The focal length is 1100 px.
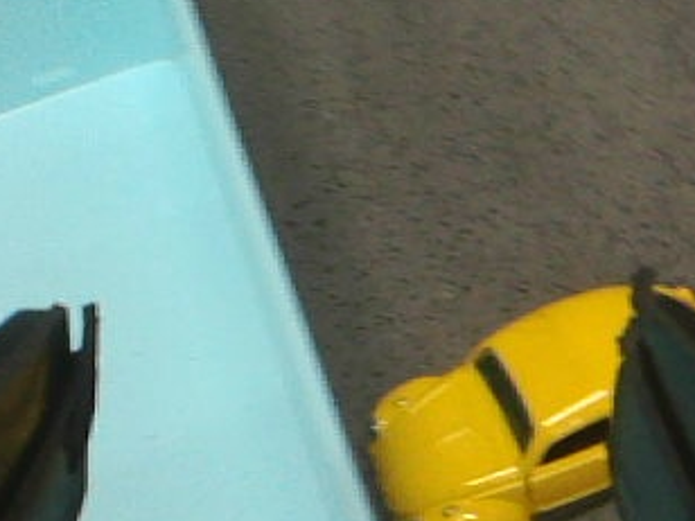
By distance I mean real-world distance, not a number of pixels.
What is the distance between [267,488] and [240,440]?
1.8 centimetres

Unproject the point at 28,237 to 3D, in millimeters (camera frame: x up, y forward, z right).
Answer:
(8, 399, -114)

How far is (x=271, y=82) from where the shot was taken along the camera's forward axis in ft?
1.402

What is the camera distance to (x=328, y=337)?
351 millimetres

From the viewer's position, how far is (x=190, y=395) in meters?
0.348

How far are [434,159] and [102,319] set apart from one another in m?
0.125

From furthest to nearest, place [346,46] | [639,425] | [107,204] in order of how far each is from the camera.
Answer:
[346,46], [107,204], [639,425]

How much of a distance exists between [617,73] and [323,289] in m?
0.134

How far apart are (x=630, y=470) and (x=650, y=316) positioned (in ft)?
0.051

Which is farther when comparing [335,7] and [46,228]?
[335,7]

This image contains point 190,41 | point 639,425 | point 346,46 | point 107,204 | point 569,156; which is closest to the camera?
point 639,425

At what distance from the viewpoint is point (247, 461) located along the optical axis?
0.331 m

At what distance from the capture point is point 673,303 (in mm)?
105

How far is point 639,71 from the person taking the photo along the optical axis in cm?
39.3

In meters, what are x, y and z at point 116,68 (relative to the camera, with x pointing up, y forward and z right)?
(0.077, 0.442, -0.094)

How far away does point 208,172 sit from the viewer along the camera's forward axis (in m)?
0.401

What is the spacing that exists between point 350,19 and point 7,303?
0.173 m

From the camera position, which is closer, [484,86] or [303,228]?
[303,228]

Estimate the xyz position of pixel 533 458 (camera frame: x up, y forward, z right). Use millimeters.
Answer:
(-48, 281, 46)

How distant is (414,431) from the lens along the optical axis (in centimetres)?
29.3

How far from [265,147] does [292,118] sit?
17 mm

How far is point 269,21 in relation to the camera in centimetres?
45.0
